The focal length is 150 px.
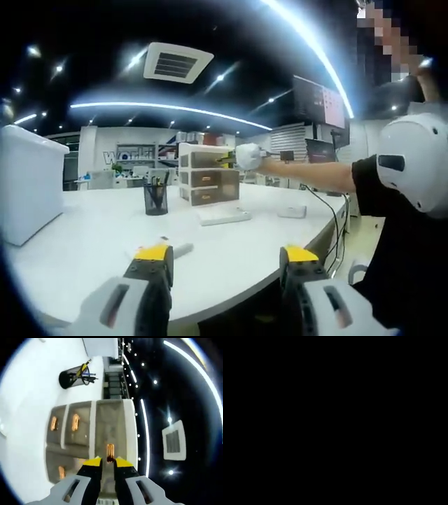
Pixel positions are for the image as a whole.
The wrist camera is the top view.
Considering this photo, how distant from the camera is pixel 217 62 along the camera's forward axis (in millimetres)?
2032

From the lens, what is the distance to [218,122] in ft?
17.483

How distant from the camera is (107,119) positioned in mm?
3436

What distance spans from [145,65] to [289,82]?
2858 millimetres

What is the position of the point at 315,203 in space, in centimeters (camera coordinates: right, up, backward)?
(39.3, -11.2, -55.8)

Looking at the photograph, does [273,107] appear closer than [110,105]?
No

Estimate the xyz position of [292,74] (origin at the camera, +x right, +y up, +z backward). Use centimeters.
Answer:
(133.2, 208.4, -221.1)

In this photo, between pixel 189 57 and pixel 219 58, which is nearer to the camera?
pixel 189 57

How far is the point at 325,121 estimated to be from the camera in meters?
0.899

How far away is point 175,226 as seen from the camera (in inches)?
13.66

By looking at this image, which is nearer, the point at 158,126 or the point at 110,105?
the point at 110,105

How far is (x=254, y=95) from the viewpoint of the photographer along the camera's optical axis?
330.7 centimetres

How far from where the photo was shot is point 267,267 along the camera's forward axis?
0.186 m

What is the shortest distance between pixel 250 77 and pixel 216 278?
3.283 metres

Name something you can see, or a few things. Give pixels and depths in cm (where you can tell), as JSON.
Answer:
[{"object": "short white cylinder", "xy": [180, 248], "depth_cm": 22.1}, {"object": "white desk", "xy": [91, 238]}, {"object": "big white box", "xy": [28, 183]}, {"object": "flat white slab", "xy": [224, 217], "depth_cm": 39.0}, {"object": "small white block", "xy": [292, 211], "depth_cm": 44.1}, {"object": "black mesh pen holder", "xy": [155, 198]}]

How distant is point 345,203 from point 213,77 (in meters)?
3.093

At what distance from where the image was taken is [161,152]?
4904 mm

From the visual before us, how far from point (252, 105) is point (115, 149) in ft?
15.701
